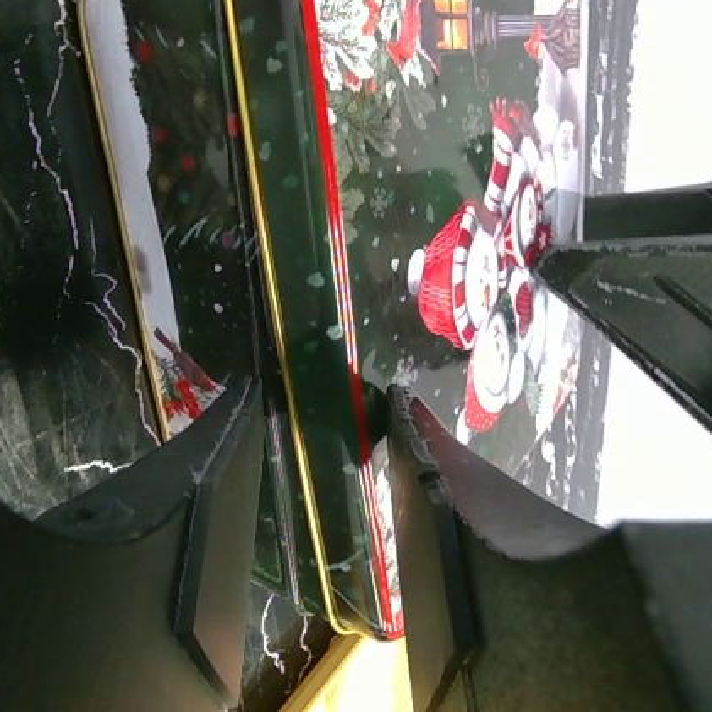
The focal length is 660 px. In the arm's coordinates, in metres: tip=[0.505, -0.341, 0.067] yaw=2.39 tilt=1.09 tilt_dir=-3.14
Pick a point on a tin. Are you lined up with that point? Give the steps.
Tin: at (408, 60)
Spot straight below the gripper: (161, 356)
Error right in the image ≈ 0.013 m
Error up in the image ≈ 0.074 m
Image right, in the arm's axes = (cos(yaw), sin(yaw)) = (cos(2.39), sin(2.39)) = (-0.731, 0.683)
Image up, in the arm's axes = (-sin(yaw), cos(yaw)) = (-0.683, -0.731)
Move = error right × image right + error up × image up = 0.013 × (-0.731, 0.683) + 0.074 × (-0.683, -0.731) = (-0.060, -0.045) m
Target = tip + move = (0.505, -0.341) + (-0.060, -0.045) = (0.445, -0.386) m
Length of the move = √((-0.060)² + (-0.045)²) = 0.075 m
Lined up (within 0.02 m)? 0.075 ≥ 0.02, so no
